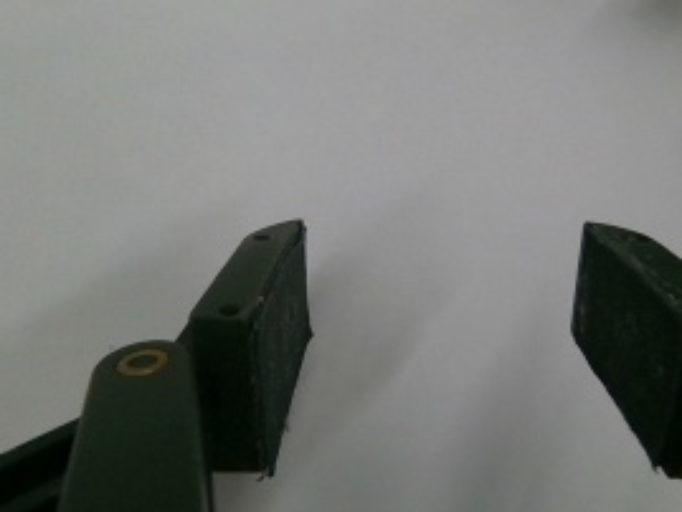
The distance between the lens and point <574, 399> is 5.4 in.
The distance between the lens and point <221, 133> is 5.5 in.
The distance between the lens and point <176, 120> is 5.4 in.
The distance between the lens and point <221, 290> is 3.1 in.
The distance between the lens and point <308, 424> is 4.7 in.
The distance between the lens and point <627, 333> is 3.0 in.
